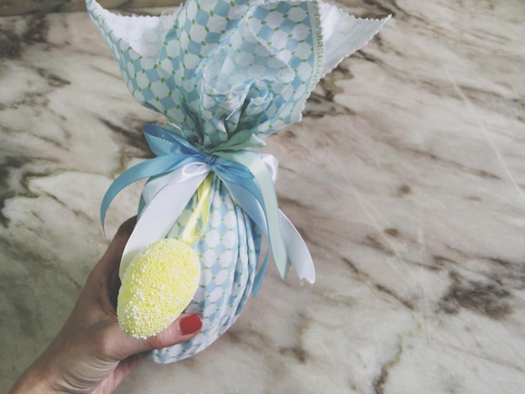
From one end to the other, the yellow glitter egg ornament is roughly 60 millimeters.
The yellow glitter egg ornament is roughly 40 millimeters across.
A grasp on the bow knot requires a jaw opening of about 119 millimeters.
